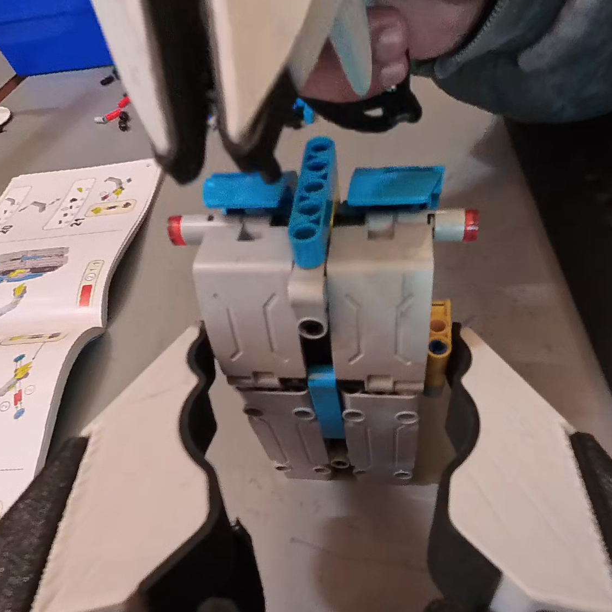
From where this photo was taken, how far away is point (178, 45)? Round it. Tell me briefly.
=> Approximately 0.08 m.
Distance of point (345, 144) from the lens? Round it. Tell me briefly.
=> 0.37 m from the camera.
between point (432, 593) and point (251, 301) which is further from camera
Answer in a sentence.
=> Point (432, 593) sits farther back.
